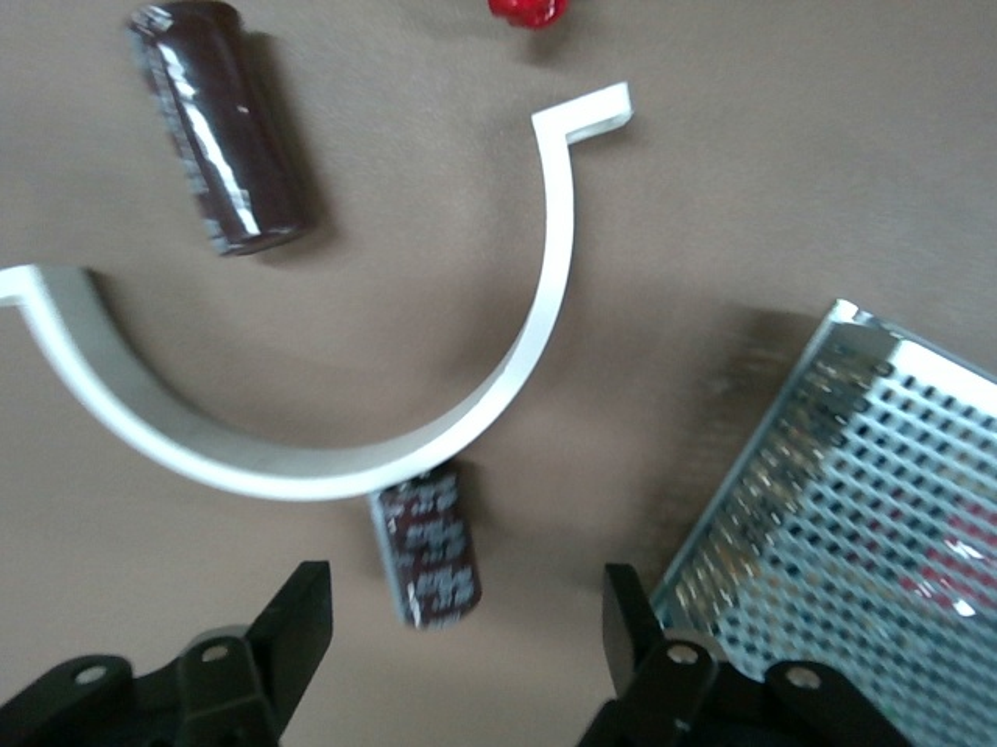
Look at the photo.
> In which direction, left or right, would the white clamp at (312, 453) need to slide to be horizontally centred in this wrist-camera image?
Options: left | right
right
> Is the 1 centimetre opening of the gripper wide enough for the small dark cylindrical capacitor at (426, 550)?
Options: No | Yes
No
